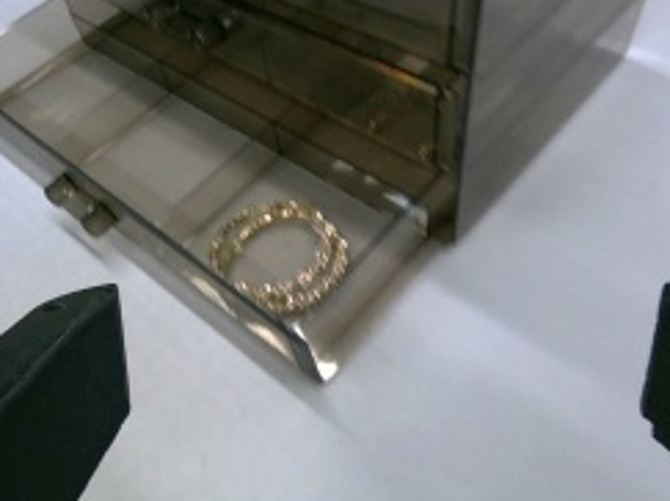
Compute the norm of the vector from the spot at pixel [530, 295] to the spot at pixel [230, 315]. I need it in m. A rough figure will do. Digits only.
0.10
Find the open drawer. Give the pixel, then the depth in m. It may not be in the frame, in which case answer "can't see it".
[147, 158], 0.26 m
